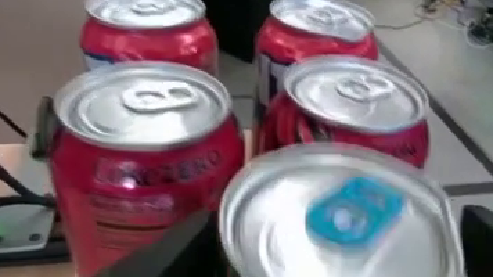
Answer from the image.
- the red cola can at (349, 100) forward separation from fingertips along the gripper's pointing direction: 0.067 m
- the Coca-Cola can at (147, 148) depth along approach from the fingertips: 0.025 m
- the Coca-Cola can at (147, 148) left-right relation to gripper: left
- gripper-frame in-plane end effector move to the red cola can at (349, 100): right 0.009 m, up 0.018 m
